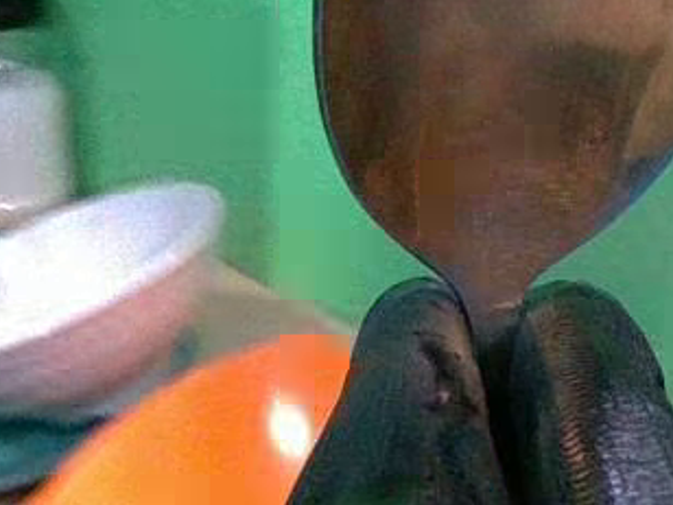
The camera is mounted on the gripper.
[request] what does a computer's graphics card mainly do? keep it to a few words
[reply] renders images for the display
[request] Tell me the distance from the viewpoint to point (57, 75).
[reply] 58.1 cm
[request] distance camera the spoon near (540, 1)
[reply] 8.9 cm
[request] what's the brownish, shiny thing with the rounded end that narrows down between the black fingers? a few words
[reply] the head of a metal spoon
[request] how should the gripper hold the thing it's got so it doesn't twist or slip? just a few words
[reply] keep a firm, steady grip
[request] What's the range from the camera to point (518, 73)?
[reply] 9.1 cm
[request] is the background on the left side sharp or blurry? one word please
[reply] blurry
